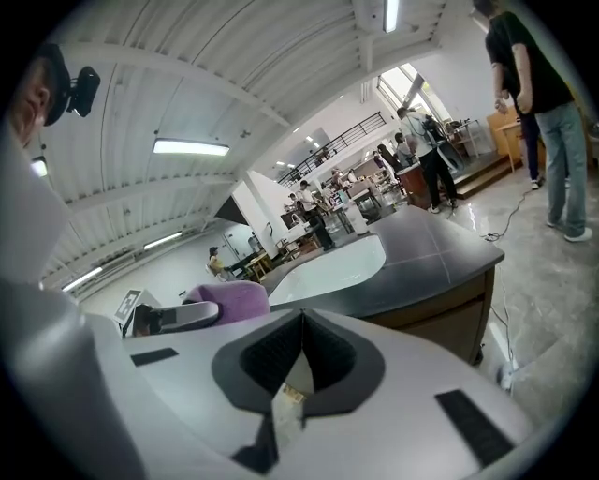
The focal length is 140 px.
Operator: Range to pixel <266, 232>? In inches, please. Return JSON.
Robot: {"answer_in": 166.6}
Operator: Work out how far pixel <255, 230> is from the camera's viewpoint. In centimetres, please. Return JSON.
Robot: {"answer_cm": 401.7}
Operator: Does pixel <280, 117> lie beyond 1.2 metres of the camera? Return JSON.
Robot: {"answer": true}
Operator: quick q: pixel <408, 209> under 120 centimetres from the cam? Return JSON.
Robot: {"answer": true}
